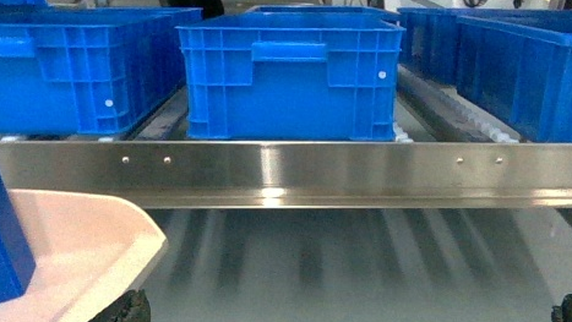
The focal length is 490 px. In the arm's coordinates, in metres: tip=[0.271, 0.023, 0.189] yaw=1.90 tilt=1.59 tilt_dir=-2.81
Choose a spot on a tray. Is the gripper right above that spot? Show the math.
Tray: at (63, 251)
Going straight down, the gripper lands: below the picture
Error right in the picture ≈ -0.148 m
Error up in the picture ≈ 0.156 m
Picture right, in the arm's axes = (cos(yaw), sin(yaw)) = (cos(1.90), sin(1.90)) = (-0.323, 0.946)
Picture up, in the arm's axes = (-sin(yaw), cos(yaw)) = (-0.946, -0.323)
Move = error right × picture right + error up × picture up = -0.148 × (-0.323, 0.946) + 0.156 × (-0.946, -0.323) = (-0.100, -0.190) m
Goal = tip + move = (0.271, 0.023) + (-0.100, -0.190) = (0.171, -0.167) m
Distance to move = √((-0.100)² + (-0.190)²) = 0.215 m
Lined up (within 0.02 m)? 0.215 ≥ 0.02, so no
